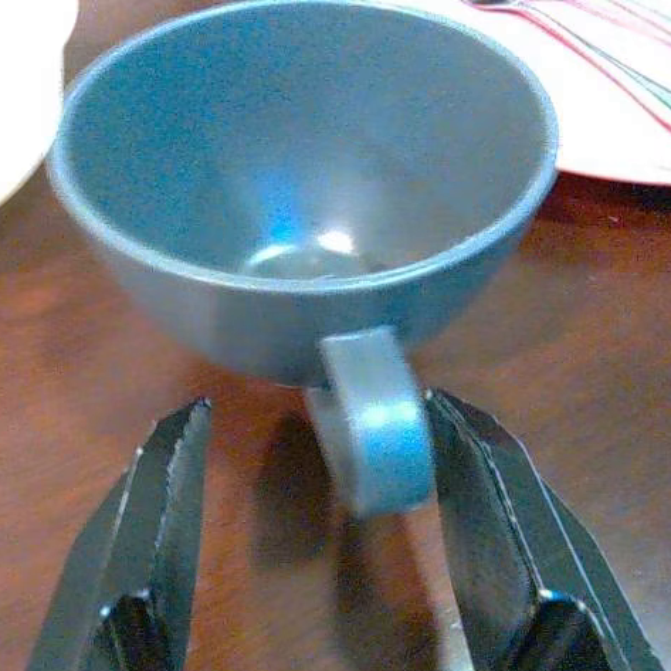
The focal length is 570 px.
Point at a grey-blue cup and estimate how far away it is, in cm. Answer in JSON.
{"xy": [305, 213], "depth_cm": 17.2}
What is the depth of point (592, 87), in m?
0.23
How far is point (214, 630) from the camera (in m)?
0.12
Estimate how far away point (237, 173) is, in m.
0.16
